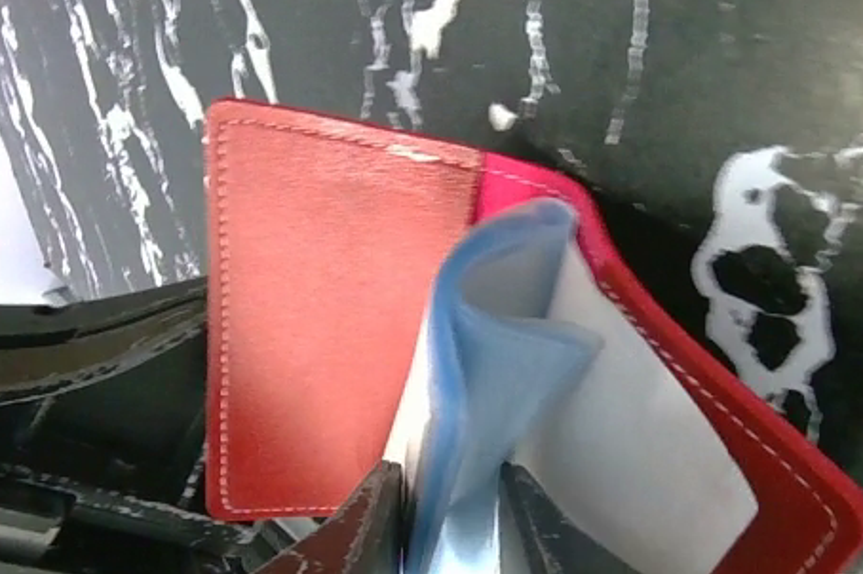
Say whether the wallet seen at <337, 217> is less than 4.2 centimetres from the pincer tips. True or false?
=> false
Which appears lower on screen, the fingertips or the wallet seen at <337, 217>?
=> the fingertips
